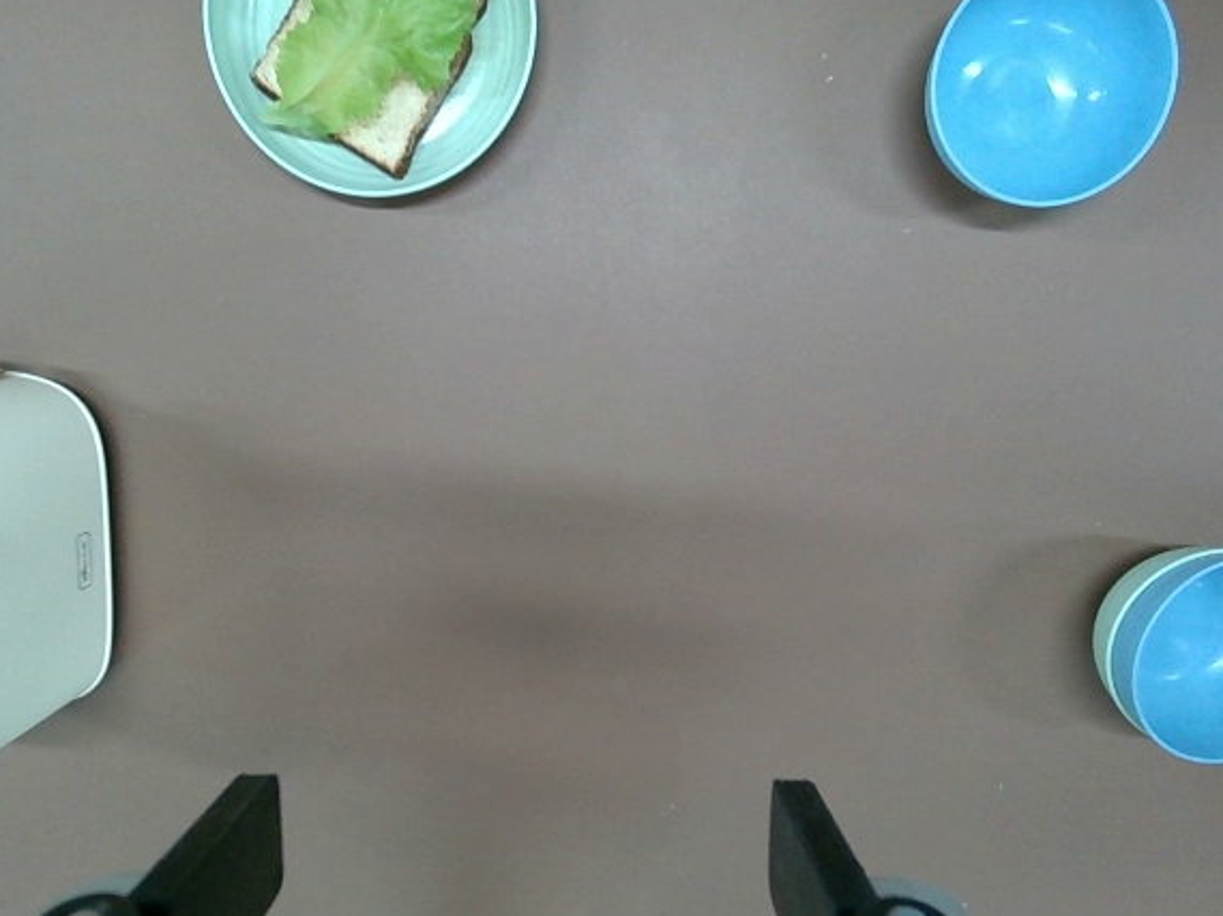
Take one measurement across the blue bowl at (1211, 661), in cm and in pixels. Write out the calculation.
Physical size ~ 13.3 cm
Edges: (1176, 550), (1176, 756)
Apparent size = 756 - 550 = 206 px
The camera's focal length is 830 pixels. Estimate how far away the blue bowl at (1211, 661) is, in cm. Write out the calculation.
Distance from the camera = focal length * physical size / apparent size = 830 * 13.3 / 206 = 53.6 cm
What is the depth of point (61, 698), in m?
0.545
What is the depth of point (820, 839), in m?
0.125
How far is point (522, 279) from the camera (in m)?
0.534
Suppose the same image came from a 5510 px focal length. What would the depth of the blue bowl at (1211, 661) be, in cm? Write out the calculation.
Distance from the camera = focal length * physical size / apparent size = 5510 * 13.3 / 206 = 355.7 cm
